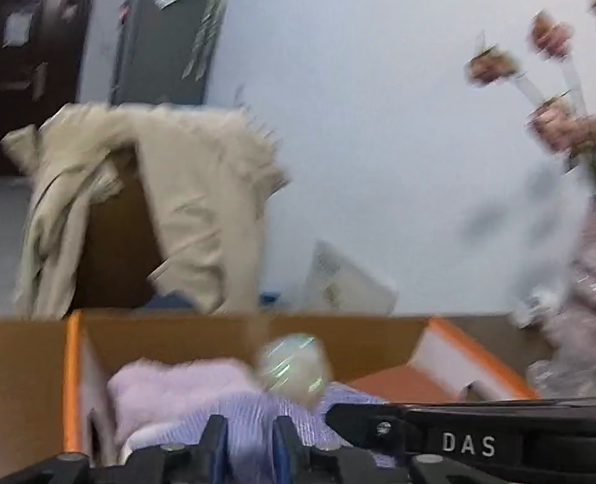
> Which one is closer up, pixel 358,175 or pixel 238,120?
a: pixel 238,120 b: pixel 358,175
a
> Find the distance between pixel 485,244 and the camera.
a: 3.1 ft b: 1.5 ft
a
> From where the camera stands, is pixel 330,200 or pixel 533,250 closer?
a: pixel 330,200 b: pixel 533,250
b
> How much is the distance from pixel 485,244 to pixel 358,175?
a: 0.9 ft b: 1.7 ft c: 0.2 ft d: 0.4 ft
b
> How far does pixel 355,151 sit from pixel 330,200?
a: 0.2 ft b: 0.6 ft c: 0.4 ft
b
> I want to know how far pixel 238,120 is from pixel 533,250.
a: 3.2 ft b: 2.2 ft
b
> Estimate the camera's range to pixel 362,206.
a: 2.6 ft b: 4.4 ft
b
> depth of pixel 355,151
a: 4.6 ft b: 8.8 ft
a
